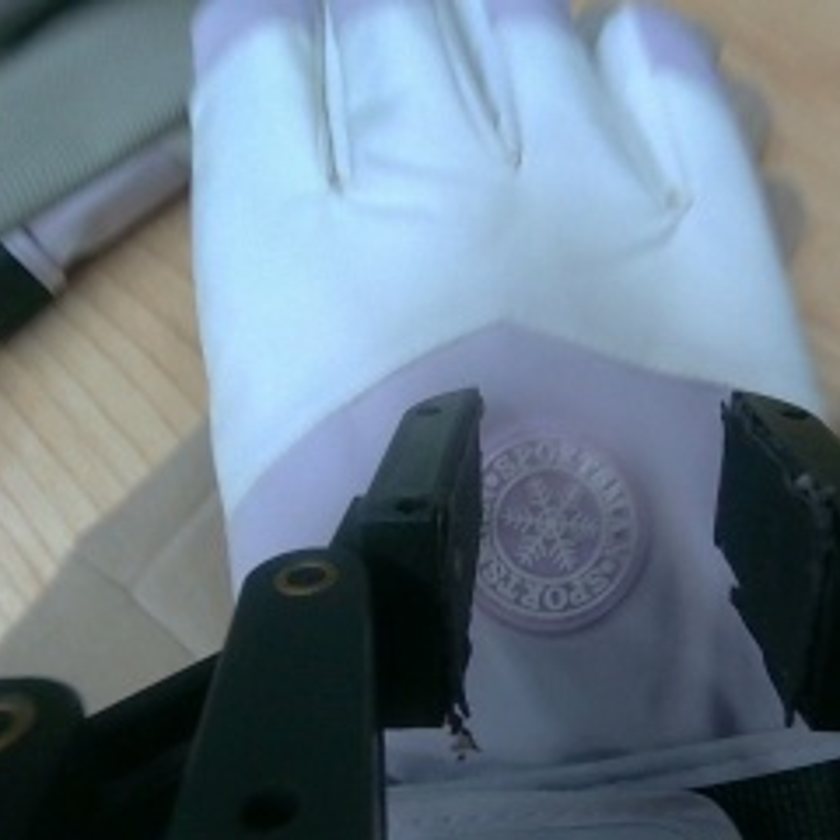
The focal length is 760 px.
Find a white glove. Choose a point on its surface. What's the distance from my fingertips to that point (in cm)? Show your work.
Where the fingertips would meet: at (587, 463), depth ≈ 11.2 cm
White glove: at (481, 211), depth ≈ 11.0 cm
Ahead = object depth - fingertip depth = 11.0 - 11.2 = -0.2 cm
Right of the fingertips ≈ -1.5 cm
Down from the fingertips ≈ -3.7 cm
Straight-line distance = sqrt(ahead^2 + right^2 + down^2) = sqrt((-0.2)^2 + (-1.5)^2 + (-3.7)^2) = 4.0 cm
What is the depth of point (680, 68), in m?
0.135
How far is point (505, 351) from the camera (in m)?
0.102
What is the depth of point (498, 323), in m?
0.103
